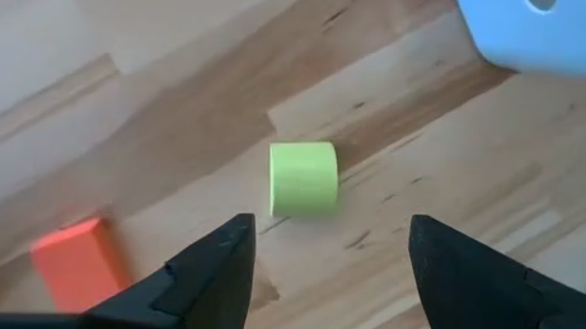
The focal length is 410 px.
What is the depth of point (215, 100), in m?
0.19
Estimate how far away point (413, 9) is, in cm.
19.0
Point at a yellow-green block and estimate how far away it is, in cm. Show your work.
Location: (304, 174)
Opposite edges: (303, 142), (303, 215)
Size in pixels = 215 − 142 = 73 px
Actual size ≈ 3.3 cm
Depth = focal length × actual size / size in pixels = 410 × 3.3 / 73 = 18.5 cm
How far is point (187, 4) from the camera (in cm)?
17.6
